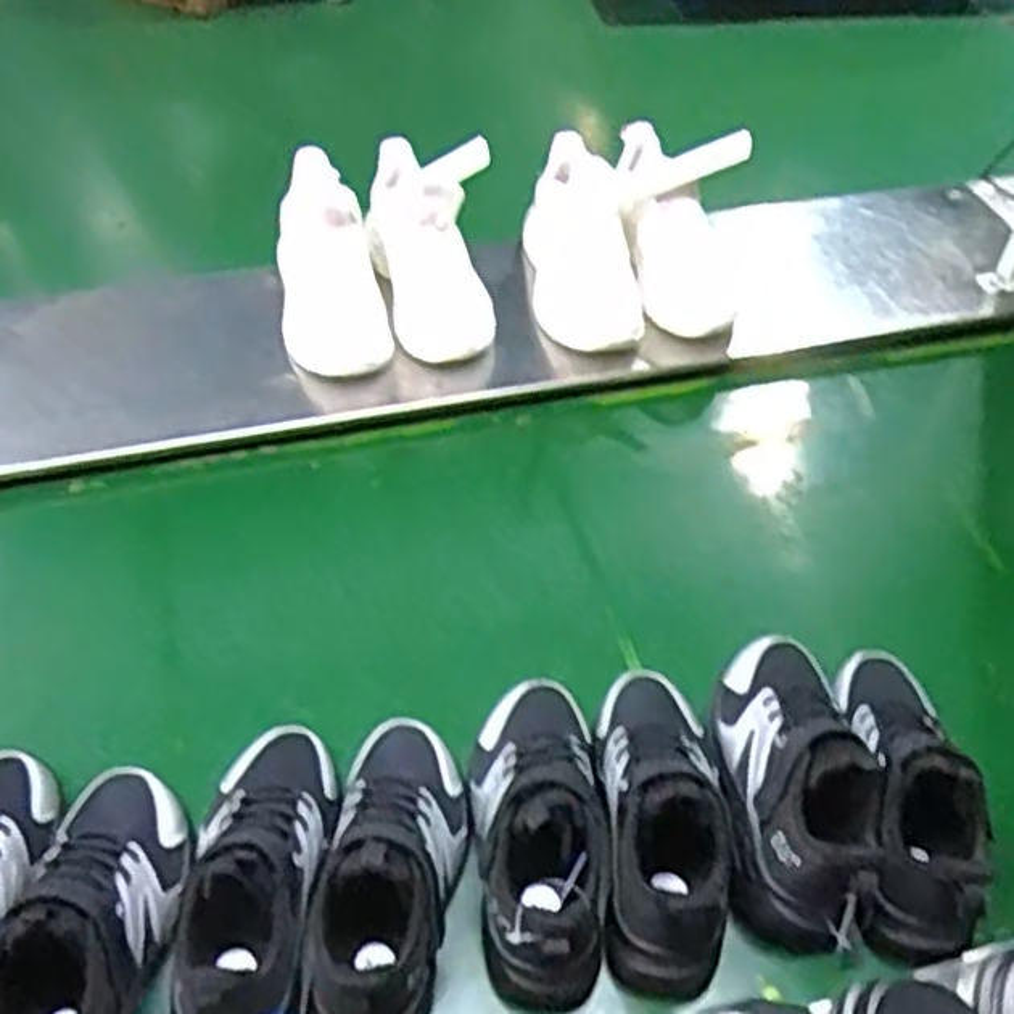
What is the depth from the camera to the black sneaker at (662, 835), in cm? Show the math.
Opposite edges: (654, 671), (671, 1001)
Real size across the view ≈ 21.0 cm
Size in the image = √((671 − 654)² + (1001 − 671)²) = 330 px
Focal length ≈ 1060 px
Depth = focal length × real size ÷ size in the image = 1060 × 21.0 ÷ 330 = 67.5 cm
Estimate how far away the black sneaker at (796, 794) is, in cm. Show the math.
Opposite edges: (780, 635), (819, 953)
Real size across the view ≈ 20.8 cm
Size in the image = √((819 − 780)² + (953 − 635)²) = 320 px
Depth = focal length × real size ÷ size in the image = 1060 × 20.8 ÷ 320 = 68.9 cm
